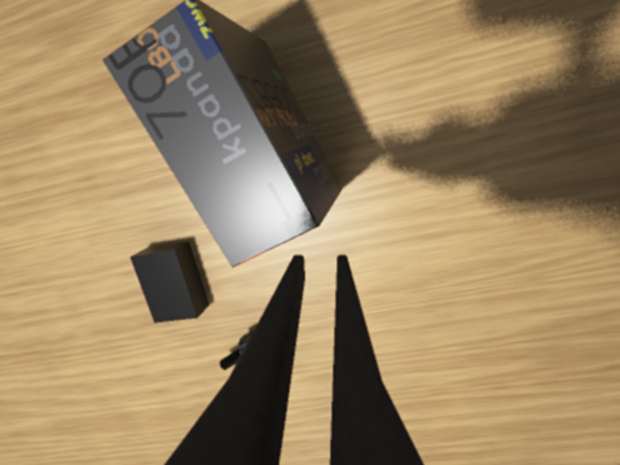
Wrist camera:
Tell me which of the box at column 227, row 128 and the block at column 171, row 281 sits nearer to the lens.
the box
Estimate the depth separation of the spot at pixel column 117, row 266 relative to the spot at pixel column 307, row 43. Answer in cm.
7cm
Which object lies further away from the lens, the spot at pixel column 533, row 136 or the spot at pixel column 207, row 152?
the spot at pixel column 533, row 136
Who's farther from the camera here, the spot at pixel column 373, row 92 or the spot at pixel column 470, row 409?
the spot at pixel column 470, row 409
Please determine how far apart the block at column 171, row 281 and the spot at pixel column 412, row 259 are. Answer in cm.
15cm
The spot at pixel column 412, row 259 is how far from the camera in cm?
21cm
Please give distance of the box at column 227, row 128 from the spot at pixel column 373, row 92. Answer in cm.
9cm
